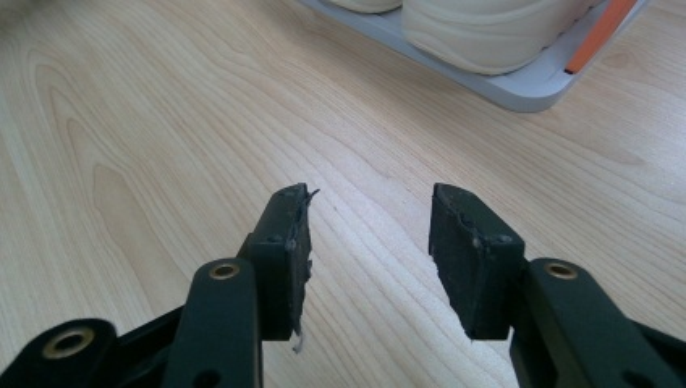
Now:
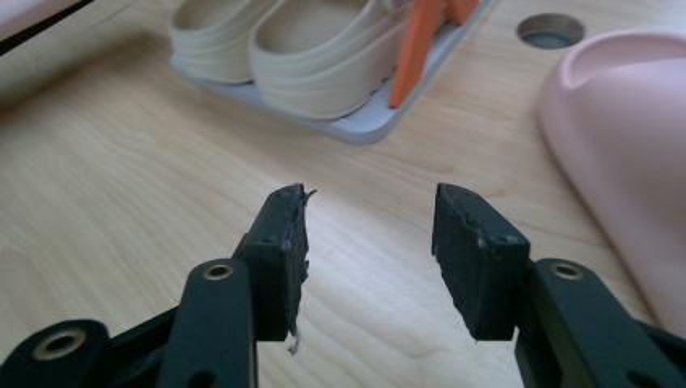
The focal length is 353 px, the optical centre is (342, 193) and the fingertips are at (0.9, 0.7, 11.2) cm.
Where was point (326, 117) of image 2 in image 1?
[486, 70]
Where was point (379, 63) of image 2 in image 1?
[567, 13]
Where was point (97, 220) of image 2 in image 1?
[196, 148]
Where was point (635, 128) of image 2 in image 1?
out of view
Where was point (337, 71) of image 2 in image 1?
[522, 16]
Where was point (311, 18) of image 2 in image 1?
out of view
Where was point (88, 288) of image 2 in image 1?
[187, 224]
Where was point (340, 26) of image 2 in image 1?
out of view
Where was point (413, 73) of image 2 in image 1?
[607, 33]
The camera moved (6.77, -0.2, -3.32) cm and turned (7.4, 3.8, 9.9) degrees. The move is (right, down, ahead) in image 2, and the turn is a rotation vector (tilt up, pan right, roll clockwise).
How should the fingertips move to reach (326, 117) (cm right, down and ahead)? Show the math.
Same point in image 1: (486, 70)
Lens distortion: small
With the camera's turn undone = (486, 70) rotated by (-7.4, -3.8, -9.9) degrees = (437, 102)
Shift in x = 437 - 326 = 111 px
Pixels from centre = 437 - 342 = 95 px
Depth = (focal length * move right - pixels from centre * move ahead) / shift = (353 * 6.77 - 95 * (-3.32)) / 111 = (2389.81 - (-315.4)) / 111 = 2705.21 / 111 = 24.4 cm
Right of the camera = (x - centre x) * depth / focal length = (326 - 342) * 24.4 / 353 = -1.1 cm
Down from the camera = (y - centre y) * depth / focal length = (117 - 193) * 24.4 / 353 = -5.3 cm
From the fingertips = (right, down, depth) - fingertips = (-1.1, -5.3, 24.4) - (0.9, 0.7, 11.2) = (-2.0, -6.0, 13.2) cm
Would closing now pinch that exact spot? no
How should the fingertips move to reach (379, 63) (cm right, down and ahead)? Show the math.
Same point in image 1: (567, 13)
Lens distortion: small
With the camera's turn undone = (567, 13) rotated by (-7.4, -3.8, -9.9) degrees = (497, 42)
Shift in x = 497 - 379 = 118 px
Pixels from centre = 497 - 342 = 155 px
Depth = (focal length * move right - pixels from centre * move ahead) / shift = (353 * 6.77 - 155 * (-3.32)) / 118 = (2389.81 - (-514.6)) / 118 = 2904.41 / 118 = 24.6 cm
Right of the camera = (x - centre x) * depth / focal length = (379 - 342) * 24.6 / 353 = 2.6 cm
Down from the camera = (y - centre y) * depth / focal length = (63 - 193) * 24.6 / 353 = -9.1 cm
From the fingertips = (right, down, depth) - fingertips = (2.6, -9.1, 24.6) - (0.9, 0.7, 11.2) = (1.7, -9.8, 13.4) cm
Would closing now pinch that exact spot? no
